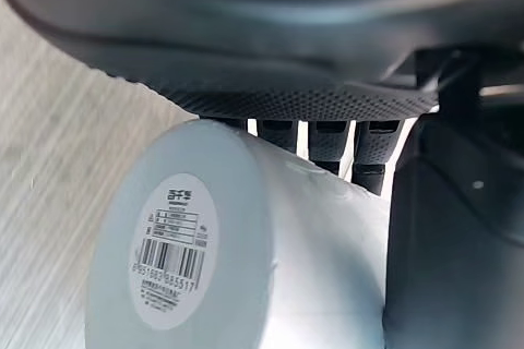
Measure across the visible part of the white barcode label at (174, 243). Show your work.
Physical span ≈ 3.3 cm
Edge pixels: (168, 328), (180, 175)
Span in pixels = √((180 − 168)² + (328 − 175)²) = 153 px
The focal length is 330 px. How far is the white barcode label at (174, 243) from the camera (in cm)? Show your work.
Depth = focal length × physical span ÷ span in pixels = 330 × 3.3 ÷ 153 = 7.1 cm
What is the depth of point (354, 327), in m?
0.061
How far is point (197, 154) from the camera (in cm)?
7.2
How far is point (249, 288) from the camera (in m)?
0.050
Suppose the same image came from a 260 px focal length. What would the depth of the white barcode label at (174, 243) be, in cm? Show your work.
Depth = focal length × physical span ÷ span in pixels = 260 × 3.3 ÷ 153 = 5.6 cm
